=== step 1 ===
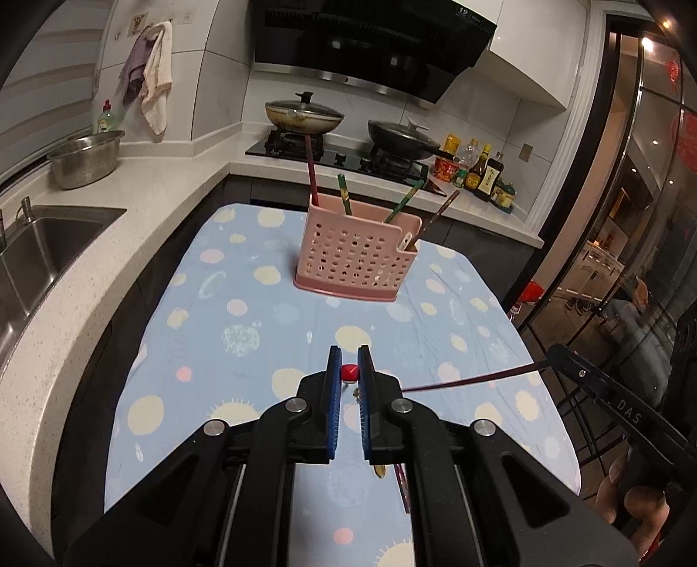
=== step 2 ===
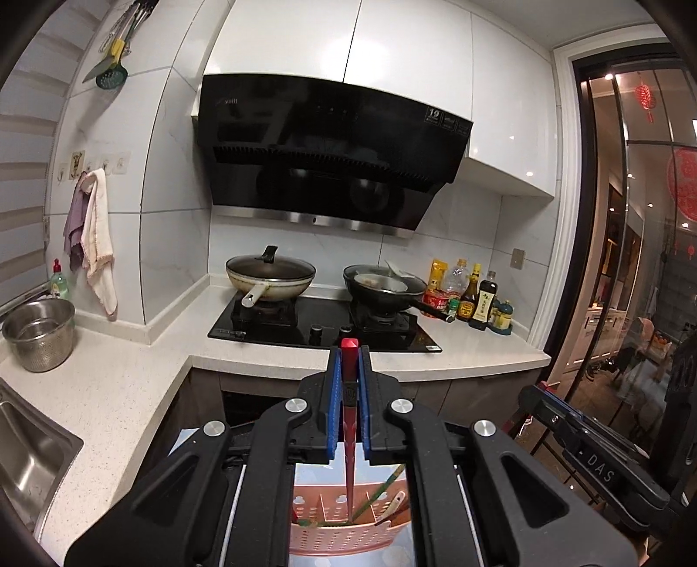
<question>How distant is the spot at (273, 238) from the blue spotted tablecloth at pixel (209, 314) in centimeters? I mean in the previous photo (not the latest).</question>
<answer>Around 23.5 centimeters.</answer>
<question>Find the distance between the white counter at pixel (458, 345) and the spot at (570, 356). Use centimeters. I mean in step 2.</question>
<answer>Around 218.1 centimeters, point to point.</answer>
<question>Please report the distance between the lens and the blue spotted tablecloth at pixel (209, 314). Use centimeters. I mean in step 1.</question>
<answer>33.7 centimeters, roughly.</answer>
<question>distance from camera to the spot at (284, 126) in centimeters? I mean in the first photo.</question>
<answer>About 86.0 centimeters from the camera.</answer>
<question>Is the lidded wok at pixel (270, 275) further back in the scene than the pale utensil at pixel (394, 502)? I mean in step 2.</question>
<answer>Yep</answer>
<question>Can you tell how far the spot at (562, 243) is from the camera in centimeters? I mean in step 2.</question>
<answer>About 85.0 centimeters.</answer>
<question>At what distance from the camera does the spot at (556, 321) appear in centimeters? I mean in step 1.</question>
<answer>The spot at (556, 321) sits about 214.1 centimeters away.</answer>
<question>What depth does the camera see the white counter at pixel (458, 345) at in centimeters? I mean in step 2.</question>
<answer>The white counter at pixel (458, 345) sits about 93.2 centimeters away.</answer>
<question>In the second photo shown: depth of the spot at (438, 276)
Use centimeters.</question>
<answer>Maybe 127.8 centimeters.</answer>
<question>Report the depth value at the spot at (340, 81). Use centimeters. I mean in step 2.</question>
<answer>Roughly 64.7 centimeters from the viewpoint.</answer>
